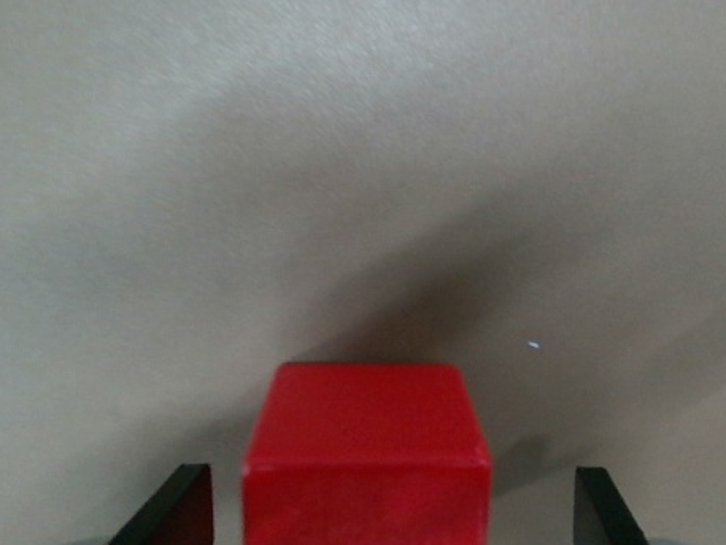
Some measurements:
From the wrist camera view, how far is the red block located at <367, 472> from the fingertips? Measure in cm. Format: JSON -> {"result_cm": 4.4}
